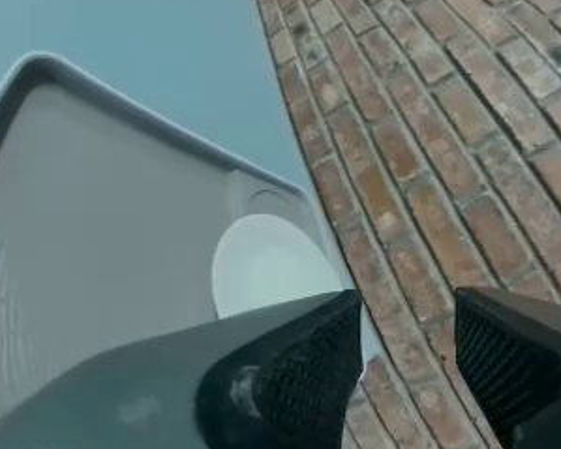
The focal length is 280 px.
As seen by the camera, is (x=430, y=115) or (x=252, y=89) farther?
(x=252, y=89)

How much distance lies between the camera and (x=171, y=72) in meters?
0.328

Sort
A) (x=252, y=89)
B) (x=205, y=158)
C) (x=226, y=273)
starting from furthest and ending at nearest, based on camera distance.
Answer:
1. (x=252, y=89)
2. (x=205, y=158)
3. (x=226, y=273)

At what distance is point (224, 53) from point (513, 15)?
0.495m

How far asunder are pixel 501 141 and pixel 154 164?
1.309ft

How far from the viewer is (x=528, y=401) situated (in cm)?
5.3

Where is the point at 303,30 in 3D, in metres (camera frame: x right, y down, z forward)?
(0.020, -0.417, 0.548)

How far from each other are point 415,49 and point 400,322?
1.431ft

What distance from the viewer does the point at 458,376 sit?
319 millimetres

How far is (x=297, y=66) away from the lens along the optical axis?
54.0 centimetres

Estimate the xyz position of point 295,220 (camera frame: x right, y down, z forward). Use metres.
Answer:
(0.017, -0.004, 0.343)

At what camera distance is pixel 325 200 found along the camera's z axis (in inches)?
18.20

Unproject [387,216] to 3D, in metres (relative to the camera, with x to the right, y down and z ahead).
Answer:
(0.150, -0.007, 0.393)

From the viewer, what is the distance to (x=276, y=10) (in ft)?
2.032

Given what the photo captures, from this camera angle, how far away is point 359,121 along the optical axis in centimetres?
43.5

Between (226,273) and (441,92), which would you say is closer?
(226,273)

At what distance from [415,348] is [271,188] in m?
0.282

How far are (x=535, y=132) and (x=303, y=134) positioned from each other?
1.273 ft

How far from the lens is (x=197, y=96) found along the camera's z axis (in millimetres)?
351

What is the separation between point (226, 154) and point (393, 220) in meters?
0.241

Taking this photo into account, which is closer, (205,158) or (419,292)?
(205,158)

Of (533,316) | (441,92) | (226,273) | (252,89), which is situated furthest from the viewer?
(252,89)

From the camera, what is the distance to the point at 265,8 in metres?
0.651
